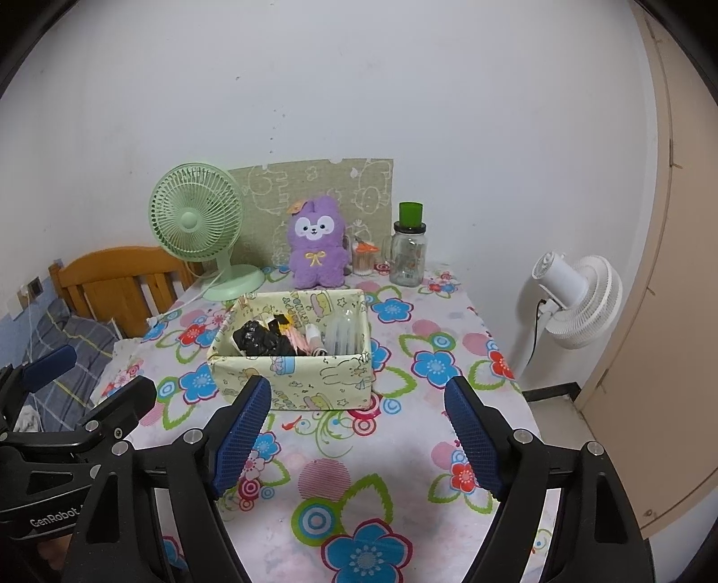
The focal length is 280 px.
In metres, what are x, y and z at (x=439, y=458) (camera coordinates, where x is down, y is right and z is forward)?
(0.176, 0.096, 0.276)

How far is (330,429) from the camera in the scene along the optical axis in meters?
0.319

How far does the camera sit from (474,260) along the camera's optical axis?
2.428 ft

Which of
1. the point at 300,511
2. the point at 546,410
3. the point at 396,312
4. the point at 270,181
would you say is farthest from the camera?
the point at 546,410

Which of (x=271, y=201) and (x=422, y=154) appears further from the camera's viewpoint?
(x=271, y=201)

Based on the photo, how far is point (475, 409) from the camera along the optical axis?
3.47 inches

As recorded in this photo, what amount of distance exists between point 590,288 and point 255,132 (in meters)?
0.958

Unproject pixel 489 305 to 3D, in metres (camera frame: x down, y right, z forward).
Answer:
(-0.005, 0.425, 0.817)

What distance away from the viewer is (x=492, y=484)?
64 mm

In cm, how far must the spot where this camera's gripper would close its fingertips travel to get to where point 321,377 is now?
17.9

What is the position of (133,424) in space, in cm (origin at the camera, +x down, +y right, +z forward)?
(5.4, -10.2, 8.6)

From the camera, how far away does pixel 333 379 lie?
303 millimetres

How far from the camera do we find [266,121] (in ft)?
1.780

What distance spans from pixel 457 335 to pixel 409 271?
0.197m

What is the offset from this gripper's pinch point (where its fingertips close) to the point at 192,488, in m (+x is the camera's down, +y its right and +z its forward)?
(0.012, -0.045, -0.077)

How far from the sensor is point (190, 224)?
44.8 centimetres

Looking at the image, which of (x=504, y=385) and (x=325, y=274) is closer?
(x=504, y=385)

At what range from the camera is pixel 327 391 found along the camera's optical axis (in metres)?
0.313

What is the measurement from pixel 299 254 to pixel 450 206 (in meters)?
0.407

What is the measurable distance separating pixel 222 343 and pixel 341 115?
56.7cm

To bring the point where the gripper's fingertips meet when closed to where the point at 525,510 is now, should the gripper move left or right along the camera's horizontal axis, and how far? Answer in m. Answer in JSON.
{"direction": "right", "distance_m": 0.041}

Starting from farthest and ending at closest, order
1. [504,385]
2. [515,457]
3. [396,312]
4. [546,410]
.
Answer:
1. [546,410]
2. [396,312]
3. [504,385]
4. [515,457]

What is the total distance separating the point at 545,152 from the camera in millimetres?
556

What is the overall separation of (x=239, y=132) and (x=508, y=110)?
70.0 centimetres

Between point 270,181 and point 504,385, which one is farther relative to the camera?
point 270,181

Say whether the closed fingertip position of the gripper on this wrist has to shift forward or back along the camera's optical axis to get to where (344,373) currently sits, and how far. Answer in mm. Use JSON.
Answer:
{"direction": "forward", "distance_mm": 170}

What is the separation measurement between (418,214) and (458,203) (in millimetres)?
190
